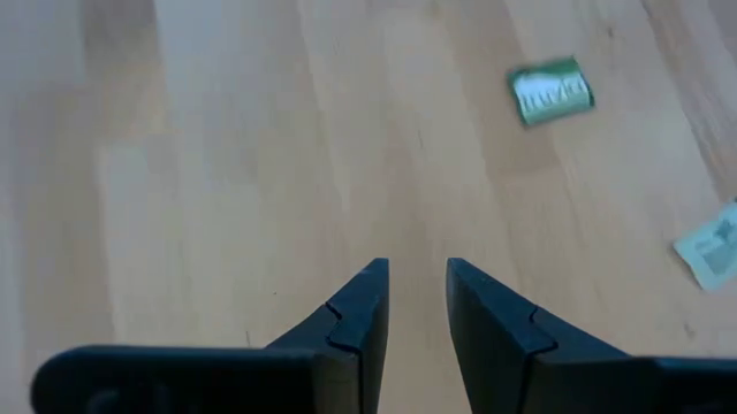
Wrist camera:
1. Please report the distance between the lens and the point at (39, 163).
About 0.223 meters
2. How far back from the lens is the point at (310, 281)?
About 0.216 meters
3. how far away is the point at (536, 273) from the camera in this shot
About 0.223 meters
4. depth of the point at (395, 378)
About 0.207 meters
